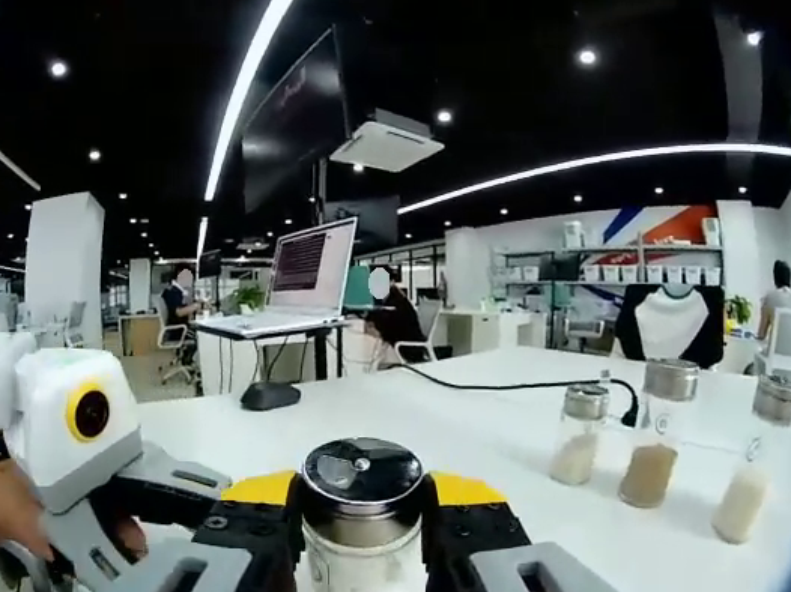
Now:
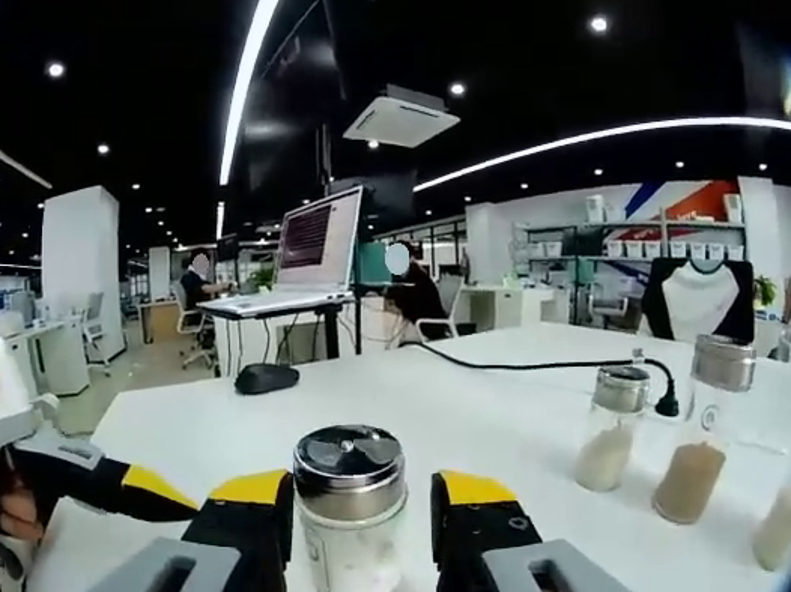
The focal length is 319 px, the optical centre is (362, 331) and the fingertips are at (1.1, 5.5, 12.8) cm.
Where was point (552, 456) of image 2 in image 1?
[529, 458]
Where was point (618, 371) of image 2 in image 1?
[584, 389]
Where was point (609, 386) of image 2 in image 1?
[575, 400]
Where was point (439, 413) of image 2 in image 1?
[431, 427]
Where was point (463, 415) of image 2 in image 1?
[452, 428]
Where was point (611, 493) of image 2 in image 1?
[581, 486]
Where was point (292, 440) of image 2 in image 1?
[301, 456]
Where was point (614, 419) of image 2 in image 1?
[582, 428]
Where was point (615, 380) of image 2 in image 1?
[580, 395]
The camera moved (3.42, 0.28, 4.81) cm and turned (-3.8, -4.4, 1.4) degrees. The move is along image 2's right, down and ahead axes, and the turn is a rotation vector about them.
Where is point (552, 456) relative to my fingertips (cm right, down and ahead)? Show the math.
Same point in image 1: (529, 458)
Lens distortion: too large to triangulate
Depth ≈ 23.0 cm
Right of the camera ≈ 16.9 cm
Down from the camera ≈ 11.1 cm
Offset = (right, down, depth) - fingertips = (16.9, 11.1, 23.0) - (1.1, 5.5, 12.8) = (15.8, 5.6, 10.2) cm
Between the fingers? no
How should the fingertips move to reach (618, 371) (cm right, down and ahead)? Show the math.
Same point in image 1: (584, 389)
Lens distortion: too large to triangulate
Depth ≈ 17.0 cm
Right of the camera ≈ 18.1 cm
Down from the camera ≈ 2.9 cm
Offset = (right, down, depth) - fingertips = (18.1, 2.9, 17.0) - (1.1, 5.5, 12.8) = (17.0, -2.6, 4.2) cm
Between the fingers? no
